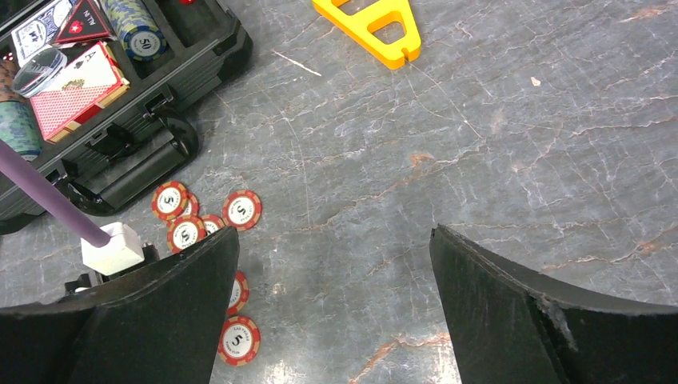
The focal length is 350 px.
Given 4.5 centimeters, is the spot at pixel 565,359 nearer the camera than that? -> no
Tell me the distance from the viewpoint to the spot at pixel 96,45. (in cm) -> ~33.7 centimeters
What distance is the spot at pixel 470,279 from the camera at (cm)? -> ~10.5 centimeters
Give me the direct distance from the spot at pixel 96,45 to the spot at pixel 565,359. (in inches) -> ~16.9 inches
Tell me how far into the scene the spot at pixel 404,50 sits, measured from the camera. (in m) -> ~0.328 meters
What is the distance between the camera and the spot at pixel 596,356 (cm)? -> ~5.6 centimeters
